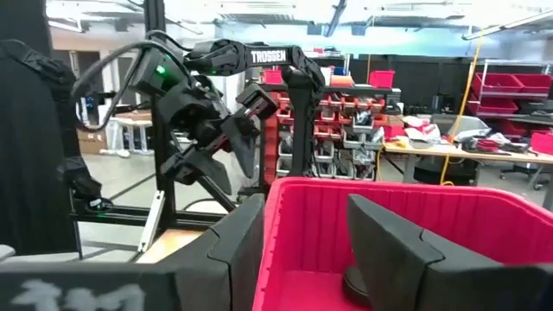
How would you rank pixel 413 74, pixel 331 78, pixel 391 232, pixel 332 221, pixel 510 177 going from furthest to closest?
pixel 413 74 → pixel 510 177 → pixel 331 78 → pixel 332 221 → pixel 391 232

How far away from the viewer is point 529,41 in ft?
14.620

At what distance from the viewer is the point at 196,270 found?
43 mm

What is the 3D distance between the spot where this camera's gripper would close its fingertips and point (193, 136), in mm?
305

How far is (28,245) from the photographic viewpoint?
1.789m

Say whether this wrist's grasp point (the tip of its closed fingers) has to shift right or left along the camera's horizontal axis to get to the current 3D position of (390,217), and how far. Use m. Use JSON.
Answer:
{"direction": "right", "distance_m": 0.022}

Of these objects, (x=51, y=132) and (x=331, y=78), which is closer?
(x=51, y=132)

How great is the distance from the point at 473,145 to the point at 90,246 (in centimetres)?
299.8

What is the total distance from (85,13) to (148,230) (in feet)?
17.962

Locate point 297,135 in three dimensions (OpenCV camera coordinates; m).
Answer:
(0.048, -0.052, 0.669)

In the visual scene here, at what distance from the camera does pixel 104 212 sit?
76.3 centimetres

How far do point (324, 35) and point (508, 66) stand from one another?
9.106 ft

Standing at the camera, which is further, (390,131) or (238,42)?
(390,131)

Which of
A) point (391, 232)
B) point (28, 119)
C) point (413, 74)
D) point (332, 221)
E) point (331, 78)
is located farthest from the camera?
point (413, 74)

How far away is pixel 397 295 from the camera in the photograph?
0.069 meters

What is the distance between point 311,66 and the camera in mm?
598

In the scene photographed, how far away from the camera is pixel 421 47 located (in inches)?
181.31

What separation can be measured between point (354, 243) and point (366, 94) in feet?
7.127

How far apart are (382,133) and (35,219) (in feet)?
7.998

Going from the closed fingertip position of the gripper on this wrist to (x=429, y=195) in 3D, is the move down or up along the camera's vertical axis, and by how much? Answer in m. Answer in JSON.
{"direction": "down", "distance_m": 0.053}

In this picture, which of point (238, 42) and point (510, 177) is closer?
point (238, 42)

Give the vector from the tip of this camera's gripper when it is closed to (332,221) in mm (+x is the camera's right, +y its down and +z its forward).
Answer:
(94, 106, 429)

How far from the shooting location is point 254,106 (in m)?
0.376

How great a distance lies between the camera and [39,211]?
175.2 cm

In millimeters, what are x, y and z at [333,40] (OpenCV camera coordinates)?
(972, -2016, 4816)

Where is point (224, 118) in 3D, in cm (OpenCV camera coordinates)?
(-7.2, -5.1, 37.8)

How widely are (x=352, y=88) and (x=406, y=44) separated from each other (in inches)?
129.70
